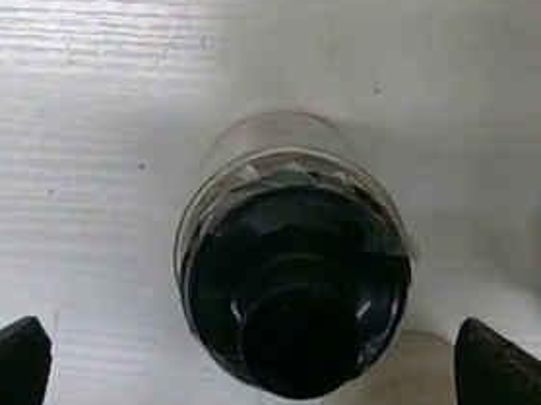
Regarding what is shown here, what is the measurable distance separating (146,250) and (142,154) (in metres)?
0.04

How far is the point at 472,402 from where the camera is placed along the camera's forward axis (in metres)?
0.13

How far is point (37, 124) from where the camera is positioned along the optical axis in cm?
28.0

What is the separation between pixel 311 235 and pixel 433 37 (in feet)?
0.44

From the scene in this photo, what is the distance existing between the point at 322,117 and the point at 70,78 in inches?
3.64

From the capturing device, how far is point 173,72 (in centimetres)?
27.8

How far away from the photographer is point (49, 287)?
0.963ft

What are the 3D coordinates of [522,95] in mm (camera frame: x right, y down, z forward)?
(94, -39, 284)

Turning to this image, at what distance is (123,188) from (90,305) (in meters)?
0.05

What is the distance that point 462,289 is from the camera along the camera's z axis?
29.9 centimetres

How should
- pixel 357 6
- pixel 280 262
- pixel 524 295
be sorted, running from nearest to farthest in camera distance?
pixel 280 262
pixel 357 6
pixel 524 295

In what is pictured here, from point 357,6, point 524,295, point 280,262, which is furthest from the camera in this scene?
point 524,295

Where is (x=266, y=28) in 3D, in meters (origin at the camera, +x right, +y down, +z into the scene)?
(-0.001, -0.062, 0.276)

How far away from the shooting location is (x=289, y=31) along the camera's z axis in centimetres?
27.7

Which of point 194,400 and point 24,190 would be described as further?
point 194,400

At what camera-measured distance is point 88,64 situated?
27.7 centimetres

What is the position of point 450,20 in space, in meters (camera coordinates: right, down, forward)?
(0.065, -0.066, 0.278)

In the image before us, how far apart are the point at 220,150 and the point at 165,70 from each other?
36 mm

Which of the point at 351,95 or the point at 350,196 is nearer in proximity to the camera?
the point at 350,196

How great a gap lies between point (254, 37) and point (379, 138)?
0.06 metres

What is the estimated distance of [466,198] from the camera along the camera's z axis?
0.29 metres

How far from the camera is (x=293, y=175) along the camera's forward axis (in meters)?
0.18

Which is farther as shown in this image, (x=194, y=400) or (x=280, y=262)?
(x=194, y=400)
